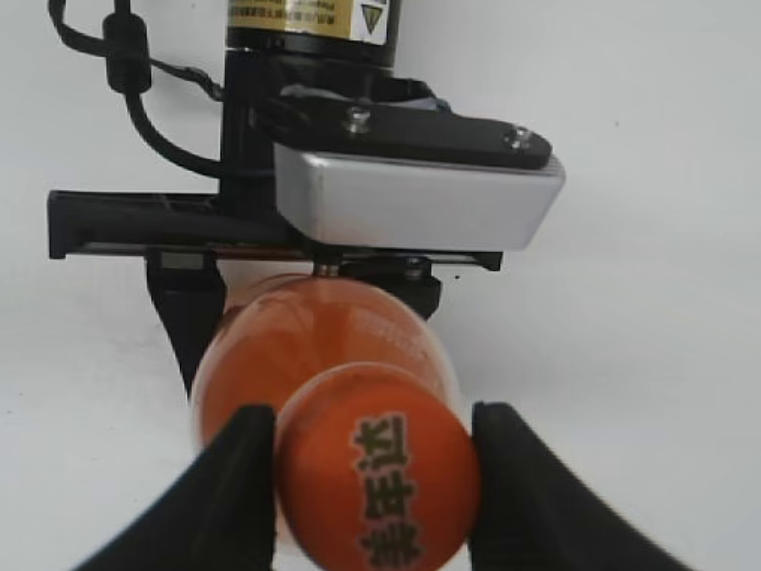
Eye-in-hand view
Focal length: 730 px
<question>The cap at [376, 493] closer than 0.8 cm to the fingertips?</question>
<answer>no</answer>
